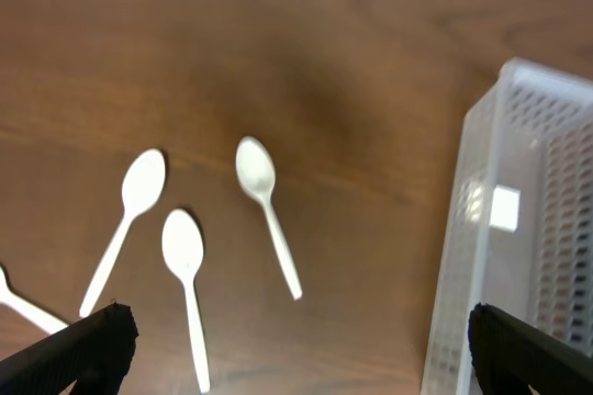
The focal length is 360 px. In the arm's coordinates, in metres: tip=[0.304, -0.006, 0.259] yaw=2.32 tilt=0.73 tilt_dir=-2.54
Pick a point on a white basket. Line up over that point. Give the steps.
White basket: pixel (538, 241)
Spot straight below the gripper: (262, 303)
Error right in the picture ~ 0.304 m
Error up in the picture ~ 0.065 m
Picture right, in the arm's axes = (cos(yaw), sin(yaw)) = (cos(2.32), sin(2.32)) = (-0.681, 0.732)
Picture up, in the arm's axes = (-sin(yaw), cos(yaw)) = (-0.732, -0.681)
Move = error right * picture right + error up * picture up = 0.304 * (-0.681, 0.732) + 0.065 * (-0.732, -0.681) = (-0.255, 0.178) m
Target = tip + move = (0.304, -0.006) + (-0.255, 0.178) = (0.049, 0.172) m
Length of the move = sqrt((-0.255)**2 + 0.178**2) = 0.311 m
Lined up already (within 0.02 m)? 0.311 >= 0.02, so no
